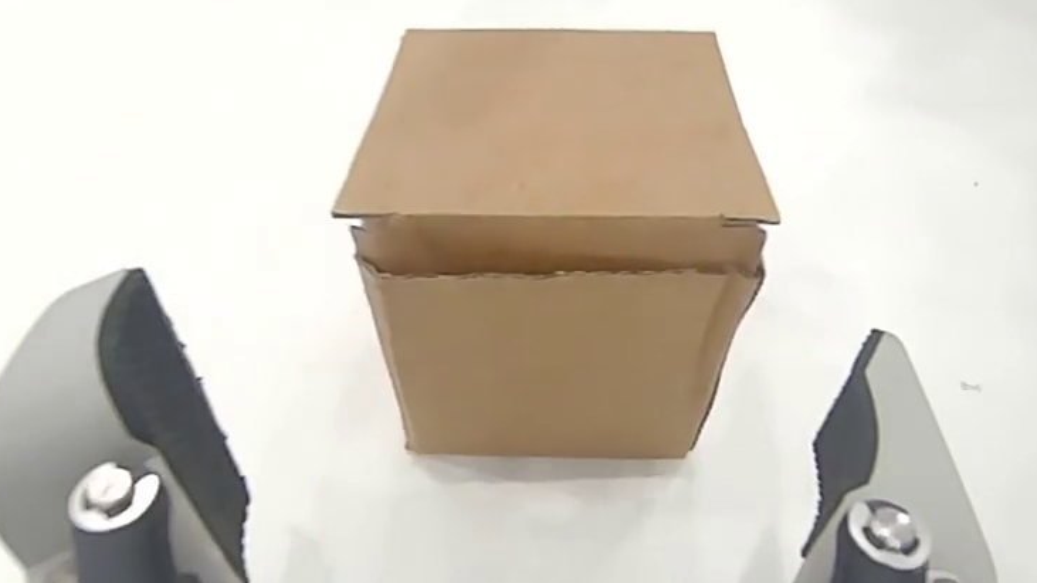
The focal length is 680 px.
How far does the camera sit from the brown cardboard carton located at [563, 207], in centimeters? about 12.7cm
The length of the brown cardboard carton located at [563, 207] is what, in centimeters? about 11.1cm
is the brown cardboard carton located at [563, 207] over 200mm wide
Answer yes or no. no
